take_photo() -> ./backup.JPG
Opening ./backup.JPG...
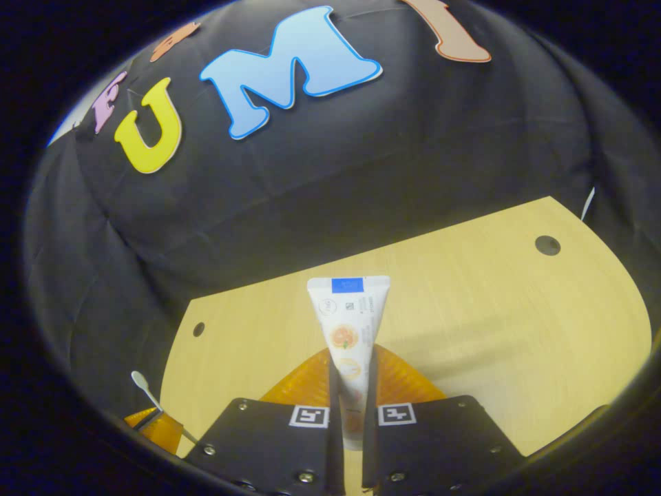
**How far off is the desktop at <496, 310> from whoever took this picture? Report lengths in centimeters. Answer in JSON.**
{"answer_cm": 25.1}

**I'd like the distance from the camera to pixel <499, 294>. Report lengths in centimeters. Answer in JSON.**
{"answer_cm": 26.8}

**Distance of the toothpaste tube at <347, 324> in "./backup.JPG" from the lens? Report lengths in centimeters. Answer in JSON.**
{"answer_cm": 10.9}

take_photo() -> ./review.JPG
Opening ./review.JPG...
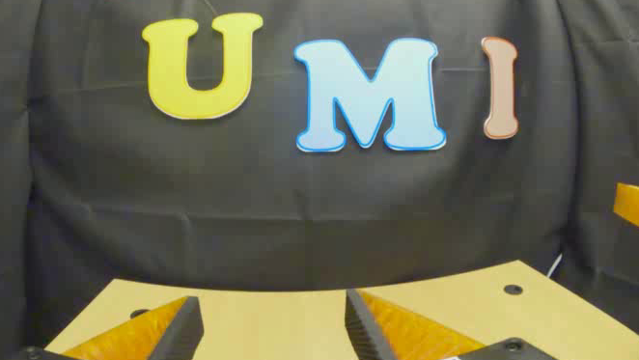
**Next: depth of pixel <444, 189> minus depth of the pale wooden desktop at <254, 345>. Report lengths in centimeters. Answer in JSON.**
{"answer_cm": 32.0}

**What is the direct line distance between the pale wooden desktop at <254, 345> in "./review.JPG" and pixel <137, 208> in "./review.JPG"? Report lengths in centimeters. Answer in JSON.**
{"answer_cm": 53.6}

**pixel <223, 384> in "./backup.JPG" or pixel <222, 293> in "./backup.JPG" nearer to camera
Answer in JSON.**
{"answer": "pixel <223, 384> in \"./backup.JPG\""}

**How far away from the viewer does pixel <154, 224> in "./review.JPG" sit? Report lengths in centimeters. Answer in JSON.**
{"answer_cm": 77.6}

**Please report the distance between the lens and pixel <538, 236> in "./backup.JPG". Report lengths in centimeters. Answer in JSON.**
{"answer_cm": 29.6}

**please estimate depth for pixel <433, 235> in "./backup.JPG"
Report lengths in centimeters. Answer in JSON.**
{"answer_cm": 44.9}

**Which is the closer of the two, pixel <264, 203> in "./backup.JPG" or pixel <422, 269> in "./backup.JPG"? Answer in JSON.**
{"answer": "pixel <422, 269> in \"./backup.JPG\""}

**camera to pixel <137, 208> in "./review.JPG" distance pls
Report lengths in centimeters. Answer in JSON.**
{"answer_cm": 76.2}

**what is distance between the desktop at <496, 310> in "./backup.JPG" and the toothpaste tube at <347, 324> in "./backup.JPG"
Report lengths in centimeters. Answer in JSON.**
{"answer_cm": 28.7}

